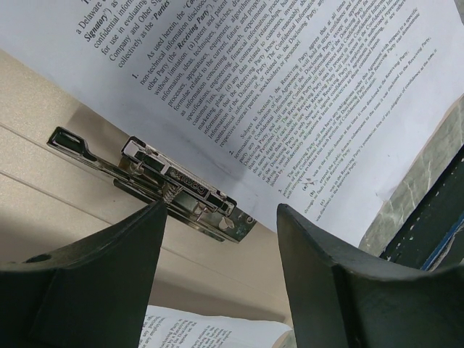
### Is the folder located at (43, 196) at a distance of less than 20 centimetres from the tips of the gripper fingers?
yep

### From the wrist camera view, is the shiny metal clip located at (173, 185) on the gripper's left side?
yep

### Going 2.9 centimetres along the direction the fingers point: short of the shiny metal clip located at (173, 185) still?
nope

